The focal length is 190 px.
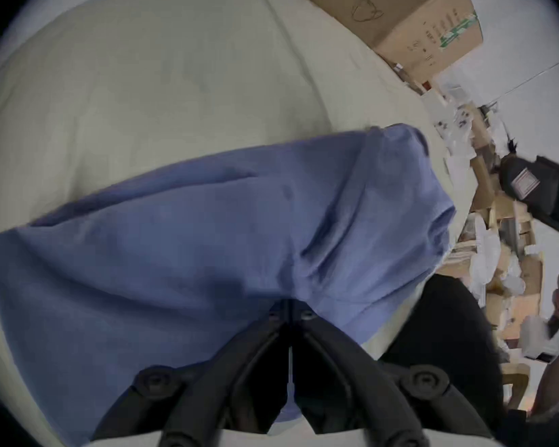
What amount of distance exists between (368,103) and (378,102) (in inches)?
1.70

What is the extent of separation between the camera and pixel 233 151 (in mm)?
127

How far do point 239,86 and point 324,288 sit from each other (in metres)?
0.188

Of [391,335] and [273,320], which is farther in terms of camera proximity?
[391,335]

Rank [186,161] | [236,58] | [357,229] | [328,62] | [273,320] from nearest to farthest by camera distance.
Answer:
[273,320] → [186,161] → [357,229] → [236,58] → [328,62]

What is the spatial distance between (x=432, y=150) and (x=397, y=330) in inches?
15.47

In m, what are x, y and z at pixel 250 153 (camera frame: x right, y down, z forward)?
(-0.021, -0.050, 0.131)

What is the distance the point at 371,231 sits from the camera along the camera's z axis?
138 mm

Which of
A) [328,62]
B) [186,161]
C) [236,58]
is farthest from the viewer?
[328,62]

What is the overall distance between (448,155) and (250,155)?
0.601m

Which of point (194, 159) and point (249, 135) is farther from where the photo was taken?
point (249, 135)

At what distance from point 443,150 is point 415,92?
0.893ft

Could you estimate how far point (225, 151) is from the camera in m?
0.127

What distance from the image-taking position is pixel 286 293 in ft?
0.377

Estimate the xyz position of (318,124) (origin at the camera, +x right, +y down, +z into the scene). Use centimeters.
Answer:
(3.8, -9.9, 17.4)

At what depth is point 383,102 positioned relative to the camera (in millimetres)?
268

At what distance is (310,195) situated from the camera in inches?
5.46

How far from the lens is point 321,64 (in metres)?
0.219

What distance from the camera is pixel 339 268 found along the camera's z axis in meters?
0.131

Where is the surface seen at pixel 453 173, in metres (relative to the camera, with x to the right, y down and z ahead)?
(0.443, -0.130, 0.348)

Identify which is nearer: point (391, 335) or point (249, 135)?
point (249, 135)

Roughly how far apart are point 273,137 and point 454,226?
1.305ft

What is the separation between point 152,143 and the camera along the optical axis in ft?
0.357
